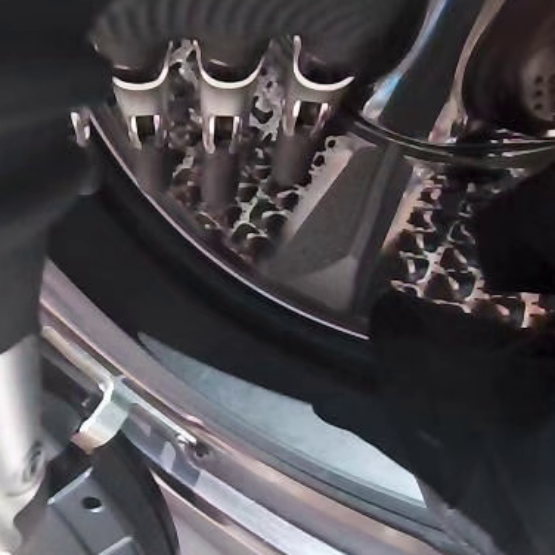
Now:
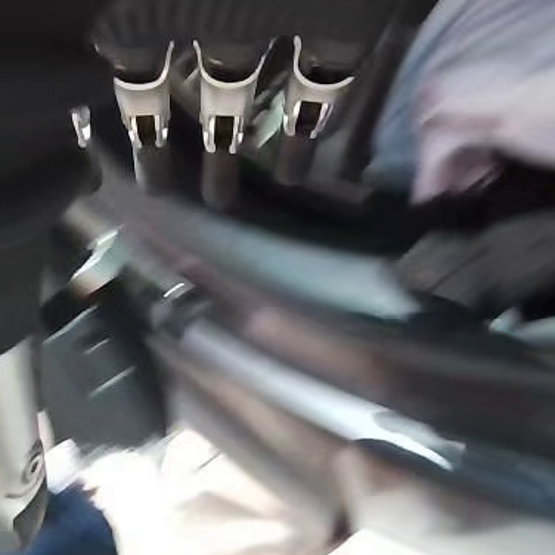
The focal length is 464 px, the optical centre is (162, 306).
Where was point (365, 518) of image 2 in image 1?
out of view
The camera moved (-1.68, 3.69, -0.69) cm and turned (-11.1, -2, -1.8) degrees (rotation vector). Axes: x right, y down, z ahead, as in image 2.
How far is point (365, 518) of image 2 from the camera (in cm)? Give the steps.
In image 1: out of view, so can't triangulate
Depth by eye ~ 20.7 cm
